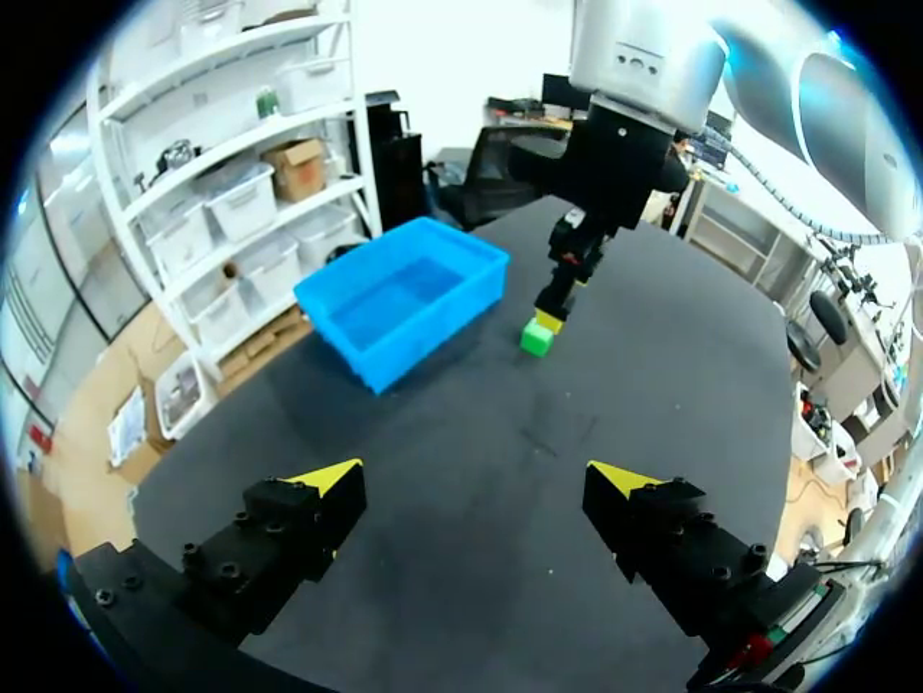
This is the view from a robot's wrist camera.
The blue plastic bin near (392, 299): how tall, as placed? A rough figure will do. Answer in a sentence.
It's 7 cm tall.
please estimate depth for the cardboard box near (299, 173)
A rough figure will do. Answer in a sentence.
I'd say 96 cm.
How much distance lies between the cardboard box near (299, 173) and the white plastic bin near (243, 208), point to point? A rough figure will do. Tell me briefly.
Around 29 cm, point to point.
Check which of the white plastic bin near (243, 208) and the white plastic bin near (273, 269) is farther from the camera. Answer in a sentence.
The white plastic bin near (273, 269) is further away.
